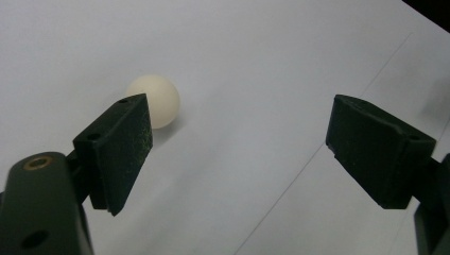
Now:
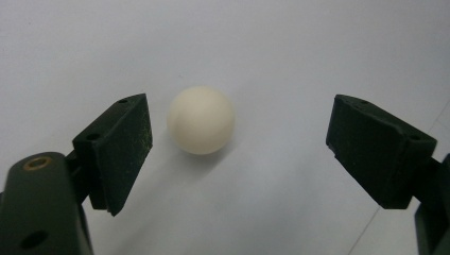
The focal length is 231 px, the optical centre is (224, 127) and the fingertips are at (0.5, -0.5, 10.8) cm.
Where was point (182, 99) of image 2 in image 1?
[134, 85]
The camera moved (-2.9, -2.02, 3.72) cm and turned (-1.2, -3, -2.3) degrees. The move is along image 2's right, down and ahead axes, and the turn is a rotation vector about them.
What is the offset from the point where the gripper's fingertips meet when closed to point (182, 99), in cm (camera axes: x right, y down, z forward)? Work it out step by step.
Match in image 1: (134, 85)
Lens distortion: small
Corrected for the turn = (134, 85) rotated by (1.2, 3, 2.3) degrees = (149, 78)
Disparity in x = 149 - 182 = -33 px
Pixels from centre = 149 - 224 = -75 px
Depth = (focal length * move right - pixels from centre * move ahead) / disparity = (231 * (-2.9) - (-75) * 3.72) / (-33) = (-669.9 - (-279)) / (-33) = -390.9 / (-33) = 11.8 cm
Right of the camera = (x - centre x) * depth / focal length = (182 - 224) * 11.8 / 231 = -2.1 cm
Down from the camera = (y - centre y) * depth / focal length = (99 - 127) * 11.8 / 231 = -1.4 cm
Offset = (right, down, depth) - fingertips = (-2.1, -1.4, 11.8) - (0.5, -0.5, 10.8) = (-2.6, -0.9, 1.0) cm
Would closing now pinch that exact spot? maybe
